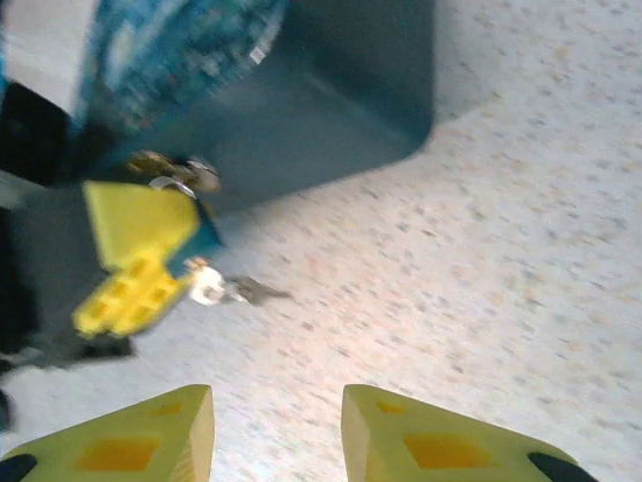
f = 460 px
After exchanging the positions of the tiny thin dark metal key located at column 248, row 292 and the padlock located at column 173, row 170, would the camera see the padlock located at column 173, row 170 as the nearer of the two?
Answer:
no
Drag the padlock located at column 173, row 170 horizontally toward the nearest side edge of the frame. Which of its sides is at the back, right or left?
Answer:
right
For a time-of-flight sensor at the lens, would the tiny thin dark metal key located at column 248, row 292 or the padlock located at column 173, row 170 return its echo later? Answer the tiny thin dark metal key located at column 248, row 292 or the padlock located at column 173, row 170.
Answer:
the tiny thin dark metal key
